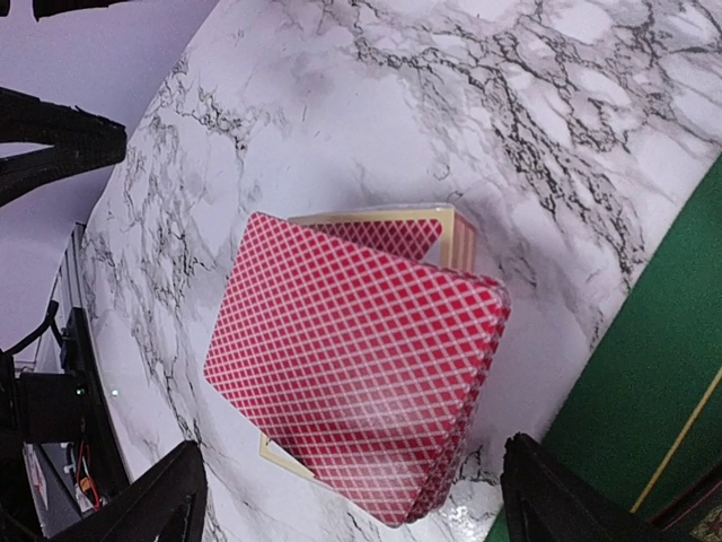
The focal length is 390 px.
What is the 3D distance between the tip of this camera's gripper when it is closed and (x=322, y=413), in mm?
17

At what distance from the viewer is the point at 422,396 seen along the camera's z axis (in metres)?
0.084

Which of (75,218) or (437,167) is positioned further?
(75,218)

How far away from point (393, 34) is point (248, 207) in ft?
0.355

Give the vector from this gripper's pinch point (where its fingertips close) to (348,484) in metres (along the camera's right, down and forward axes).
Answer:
(-0.002, 0.004, -0.004)

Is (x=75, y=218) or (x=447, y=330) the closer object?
(x=447, y=330)

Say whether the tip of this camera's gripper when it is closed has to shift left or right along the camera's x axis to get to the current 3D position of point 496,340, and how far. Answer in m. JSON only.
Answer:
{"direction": "right", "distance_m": 0.031}

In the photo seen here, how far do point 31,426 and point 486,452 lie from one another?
1.047 feet

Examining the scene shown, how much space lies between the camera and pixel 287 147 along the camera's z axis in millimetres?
179

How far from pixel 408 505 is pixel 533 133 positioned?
0.116 m

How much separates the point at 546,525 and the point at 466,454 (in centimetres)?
4.3

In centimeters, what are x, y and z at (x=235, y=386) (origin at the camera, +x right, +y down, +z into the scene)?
(-3.8, 3.9, 12.0)

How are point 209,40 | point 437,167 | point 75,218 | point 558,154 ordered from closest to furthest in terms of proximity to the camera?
point 558,154 → point 437,167 → point 209,40 → point 75,218

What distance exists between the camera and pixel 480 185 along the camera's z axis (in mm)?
122

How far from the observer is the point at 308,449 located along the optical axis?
0.323ft

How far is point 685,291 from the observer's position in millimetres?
79

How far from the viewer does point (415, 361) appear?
0.086 m

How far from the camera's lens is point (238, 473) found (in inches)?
6.41

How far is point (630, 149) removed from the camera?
0.310ft

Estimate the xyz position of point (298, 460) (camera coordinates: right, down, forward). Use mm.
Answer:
(-15, 54, 100)

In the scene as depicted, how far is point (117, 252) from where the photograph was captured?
281 millimetres

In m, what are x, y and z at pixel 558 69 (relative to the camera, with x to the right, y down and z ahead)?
(0.072, -0.069, 0.111)

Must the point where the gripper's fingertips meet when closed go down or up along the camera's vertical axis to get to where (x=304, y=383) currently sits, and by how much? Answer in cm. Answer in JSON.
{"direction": "up", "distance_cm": 2.0}

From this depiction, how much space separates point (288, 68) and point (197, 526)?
209 mm

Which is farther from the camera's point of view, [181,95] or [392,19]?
[181,95]

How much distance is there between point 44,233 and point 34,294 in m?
0.111

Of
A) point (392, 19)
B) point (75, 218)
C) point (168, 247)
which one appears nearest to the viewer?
point (392, 19)
